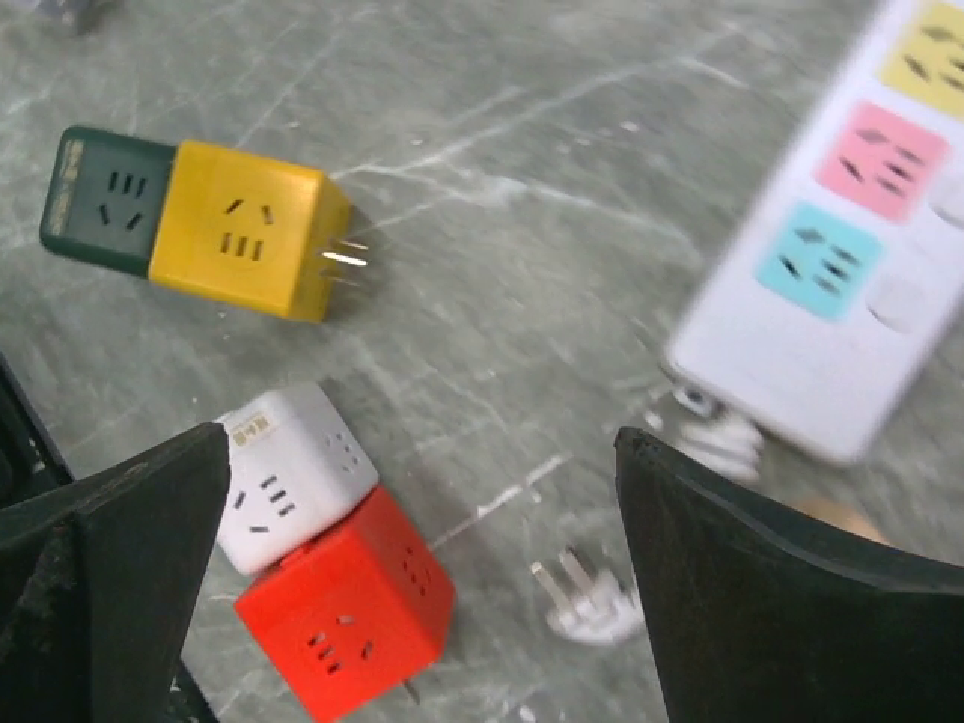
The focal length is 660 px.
(1) Camera's view: is rightward or leftward the way to push the yellow cube adapter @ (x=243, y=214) so it ends up touching the white power strip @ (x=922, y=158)?
Solution: rightward
(2) In a left-right flipped copy of this picture, which side would the yellow cube adapter be on relative to the white power strip, right or left?
Solution: right
